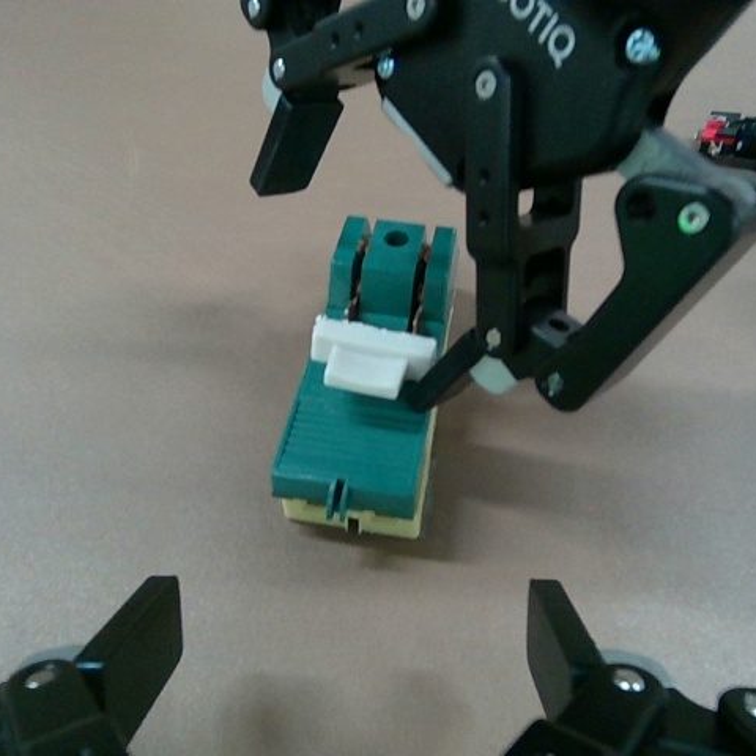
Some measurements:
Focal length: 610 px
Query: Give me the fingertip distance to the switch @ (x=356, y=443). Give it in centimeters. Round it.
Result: Distance is 5 centimeters.
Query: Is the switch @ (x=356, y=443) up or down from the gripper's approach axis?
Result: Shift up.
